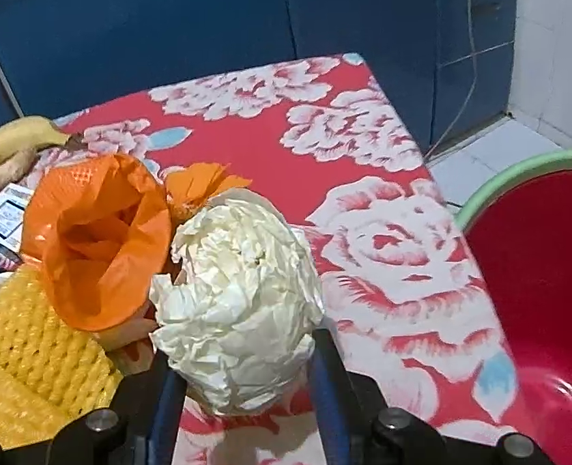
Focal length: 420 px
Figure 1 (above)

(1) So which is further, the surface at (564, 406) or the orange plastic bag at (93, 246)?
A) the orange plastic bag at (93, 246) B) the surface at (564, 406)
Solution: B
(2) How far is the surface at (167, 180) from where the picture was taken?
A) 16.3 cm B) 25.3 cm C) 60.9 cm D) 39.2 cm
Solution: B
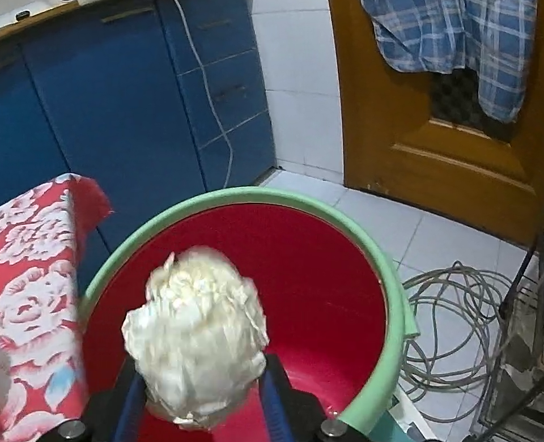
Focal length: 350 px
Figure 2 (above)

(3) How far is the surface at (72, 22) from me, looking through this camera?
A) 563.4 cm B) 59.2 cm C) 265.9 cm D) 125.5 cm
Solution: B
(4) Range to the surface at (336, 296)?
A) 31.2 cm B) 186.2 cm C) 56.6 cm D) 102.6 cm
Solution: A
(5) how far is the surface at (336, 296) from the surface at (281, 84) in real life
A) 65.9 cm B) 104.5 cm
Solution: B
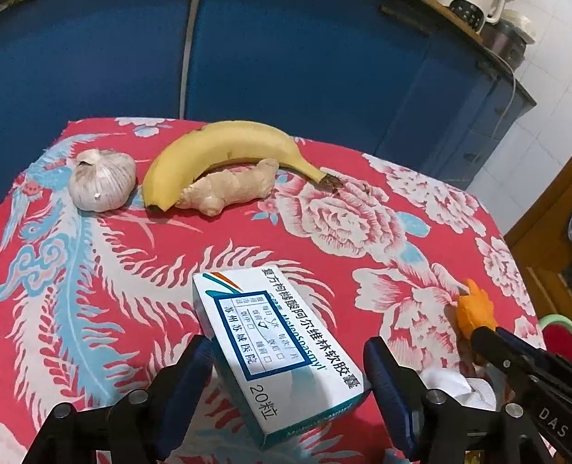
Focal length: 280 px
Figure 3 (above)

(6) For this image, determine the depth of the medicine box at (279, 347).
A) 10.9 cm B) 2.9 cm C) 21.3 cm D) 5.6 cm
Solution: A
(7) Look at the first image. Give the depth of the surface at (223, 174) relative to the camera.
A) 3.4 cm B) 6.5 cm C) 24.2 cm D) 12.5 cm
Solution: C
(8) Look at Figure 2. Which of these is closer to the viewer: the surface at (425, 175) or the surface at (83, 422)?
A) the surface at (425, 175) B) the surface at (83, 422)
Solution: B
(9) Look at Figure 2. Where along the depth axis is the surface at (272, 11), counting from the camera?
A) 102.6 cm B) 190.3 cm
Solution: A
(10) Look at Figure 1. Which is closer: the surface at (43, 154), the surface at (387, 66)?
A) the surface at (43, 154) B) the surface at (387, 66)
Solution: A
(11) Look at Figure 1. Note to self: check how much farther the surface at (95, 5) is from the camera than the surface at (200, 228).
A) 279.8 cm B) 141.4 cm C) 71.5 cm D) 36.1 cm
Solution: D
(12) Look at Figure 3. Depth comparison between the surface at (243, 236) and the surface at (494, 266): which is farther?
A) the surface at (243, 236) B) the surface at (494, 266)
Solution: B
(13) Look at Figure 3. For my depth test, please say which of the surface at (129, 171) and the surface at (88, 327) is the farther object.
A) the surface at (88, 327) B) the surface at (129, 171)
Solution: B
